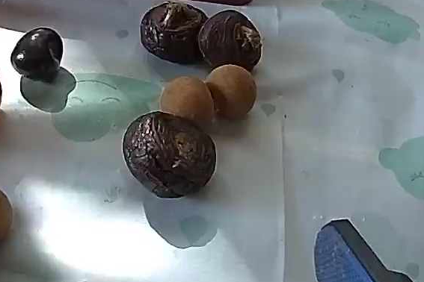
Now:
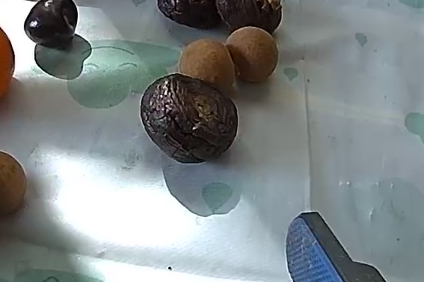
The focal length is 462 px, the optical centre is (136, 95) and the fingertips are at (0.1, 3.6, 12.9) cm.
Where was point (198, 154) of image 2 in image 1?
[177, 190]
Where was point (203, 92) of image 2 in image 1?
[183, 130]
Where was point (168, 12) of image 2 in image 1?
[151, 47]
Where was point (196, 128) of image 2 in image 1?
[175, 165]
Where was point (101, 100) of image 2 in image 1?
[84, 133]
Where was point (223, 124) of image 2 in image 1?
[202, 161]
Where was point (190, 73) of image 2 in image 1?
[171, 110]
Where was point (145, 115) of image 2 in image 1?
[127, 152]
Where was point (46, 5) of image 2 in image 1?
[33, 39]
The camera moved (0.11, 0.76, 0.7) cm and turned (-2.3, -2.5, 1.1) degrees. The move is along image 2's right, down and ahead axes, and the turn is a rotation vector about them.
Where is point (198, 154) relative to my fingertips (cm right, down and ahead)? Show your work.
Match in image 1: (177, 190)
Lens distortion: too large to triangulate
Estimated depth: about 16.9 cm
Right of the camera = (x - centre x) * depth / focal length = (198 - 136) * 16.9 / 462 = 2.3 cm
Down from the camera = (y - centre y) * depth / focal length = (154 - 95) * 16.9 / 462 = 2.2 cm
From the fingertips = (right, down, depth) - fingertips = (2.3, 2.2, 16.9) - (0.1, 3.6, 12.9) = (2.2, -1.4, 4.0) cm
Between the fingers? no
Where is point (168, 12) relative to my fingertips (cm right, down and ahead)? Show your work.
Match in image 1: (151, 47)
Lens distortion: too large to triangulate
Estimated depth: about 22.7 cm
Right of the camera = (x - centre x) * depth / focal length = (168 - 136) * 22.7 / 462 = 1.6 cm
Down from the camera = (y - centre y) * depth / focal length = (12 - 95) * 22.7 / 462 = -4.1 cm
From the fingertips = (right, down, depth) - fingertips = (1.6, -4.1, 22.7) - (0.1, 3.6, 12.9) = (1.5, -7.7, 9.8) cm
Between the fingers? no
